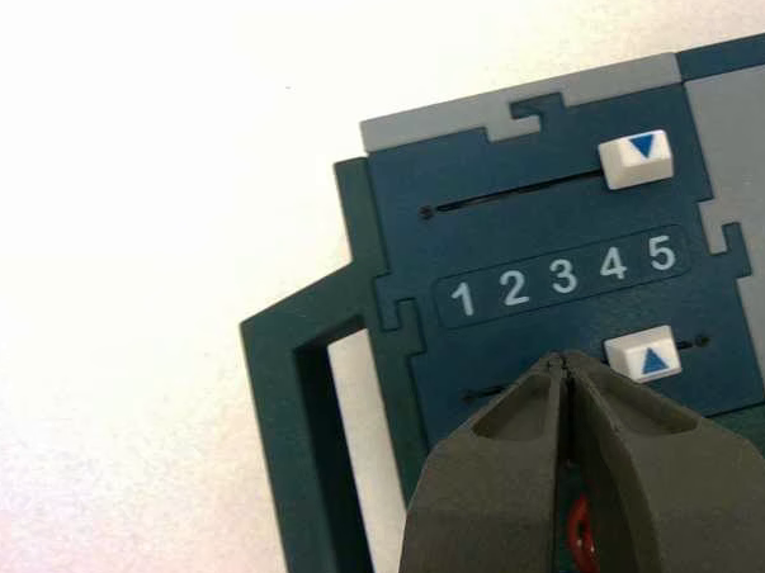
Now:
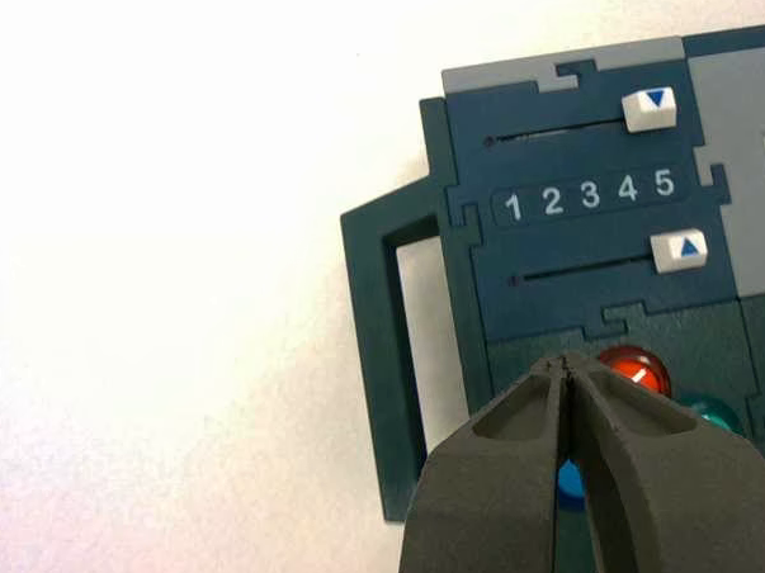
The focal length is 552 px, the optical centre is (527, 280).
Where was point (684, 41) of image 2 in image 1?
[679, 58]
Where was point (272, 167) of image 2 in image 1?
[195, 232]
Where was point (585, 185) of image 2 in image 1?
[556, 264]
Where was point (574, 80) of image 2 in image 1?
[535, 122]
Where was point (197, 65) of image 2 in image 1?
[100, 113]
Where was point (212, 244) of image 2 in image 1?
[131, 327]
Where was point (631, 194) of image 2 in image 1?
[617, 272]
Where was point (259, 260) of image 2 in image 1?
[187, 344]
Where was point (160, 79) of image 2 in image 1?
[57, 133]
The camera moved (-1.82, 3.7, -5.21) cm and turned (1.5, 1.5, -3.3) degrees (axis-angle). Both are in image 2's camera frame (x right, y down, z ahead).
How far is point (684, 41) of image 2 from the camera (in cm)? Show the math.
In image 1: (679, 58)
Lens distortion: small
Corrected for the turn = (679, 58) rotated by (-1.5, -1.5, 3.3) degrees = (674, 85)
Parallax in y = 85 - 41 = 44 px
Pixels from centre = 85 - 280 = -195 px
Depth = (focal length × move down - pixels from centre × move ahead) / parallax = (552 × 3.7 - (-195) × (-5.21)) / 44 = (2042.4 - 1015.95) / 44 = 1026.45 / 44 = 23.3 cm
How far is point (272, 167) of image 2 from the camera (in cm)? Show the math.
In image 1: (195, 232)
Lens distortion: small
Corrected for the turn = (195, 232) rotated by (-1.5, -1.5, 3.3) degrees = (179, 226)
Parallax in x = 179 - 272 = -93 px
Pixels from centre = 179 - 527 = -348 px
Depth = (focal length × move right - pixels from centre × move ahead) / parallax = (552 × (-1.82) - (-348) × (-5.21)) / (-93) = (-1004.64 - 1813.08) / (-93) = -2817.72 / (-93) = 30.3 cm
